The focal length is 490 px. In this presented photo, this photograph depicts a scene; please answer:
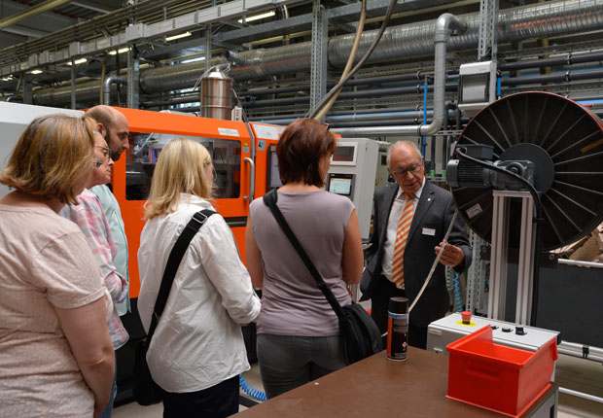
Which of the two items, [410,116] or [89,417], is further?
[410,116]

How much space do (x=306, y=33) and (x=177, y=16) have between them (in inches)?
59.1

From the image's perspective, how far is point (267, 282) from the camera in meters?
1.67

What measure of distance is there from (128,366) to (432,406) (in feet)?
7.76

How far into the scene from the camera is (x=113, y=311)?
1688 millimetres

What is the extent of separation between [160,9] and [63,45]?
249 cm

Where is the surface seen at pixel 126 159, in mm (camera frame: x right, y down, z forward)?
(-1016, -286, 2859)

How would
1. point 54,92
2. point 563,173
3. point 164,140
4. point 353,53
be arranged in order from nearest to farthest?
1. point 563,173
2. point 164,140
3. point 353,53
4. point 54,92

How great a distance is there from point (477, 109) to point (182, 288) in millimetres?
2896

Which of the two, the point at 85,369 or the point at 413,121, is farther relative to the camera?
the point at 413,121

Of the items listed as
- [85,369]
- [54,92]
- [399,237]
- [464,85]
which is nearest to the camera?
[85,369]

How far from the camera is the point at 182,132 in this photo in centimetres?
315

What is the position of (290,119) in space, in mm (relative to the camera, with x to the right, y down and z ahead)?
(-128, -1032, 5637)

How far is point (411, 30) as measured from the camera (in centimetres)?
439

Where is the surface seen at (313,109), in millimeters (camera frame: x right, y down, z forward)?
(115, -941, 4637)

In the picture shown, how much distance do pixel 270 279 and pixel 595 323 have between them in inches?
105

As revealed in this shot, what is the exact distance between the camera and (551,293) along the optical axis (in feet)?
11.5

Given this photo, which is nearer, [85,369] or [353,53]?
[85,369]

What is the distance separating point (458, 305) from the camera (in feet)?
12.3

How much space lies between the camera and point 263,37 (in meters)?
5.81

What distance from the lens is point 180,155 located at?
5.41ft

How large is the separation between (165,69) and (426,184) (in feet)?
16.0

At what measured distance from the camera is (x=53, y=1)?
20.9 feet
